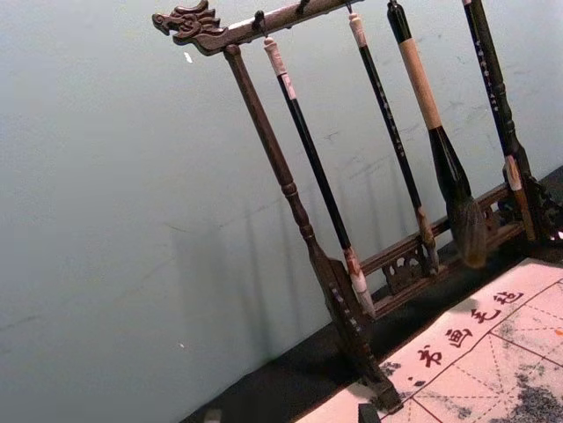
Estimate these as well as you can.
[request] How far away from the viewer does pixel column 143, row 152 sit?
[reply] 30.2 centimetres from the camera.
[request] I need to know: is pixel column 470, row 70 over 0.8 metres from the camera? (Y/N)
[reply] N
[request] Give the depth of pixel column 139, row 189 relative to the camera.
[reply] I'd estimate 30.2 centimetres.
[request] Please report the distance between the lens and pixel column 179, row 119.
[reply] Roughly 30.9 centimetres.
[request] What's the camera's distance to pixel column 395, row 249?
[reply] Roughly 26.9 centimetres.
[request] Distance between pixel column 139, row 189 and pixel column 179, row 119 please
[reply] It's about 7.1 centimetres.
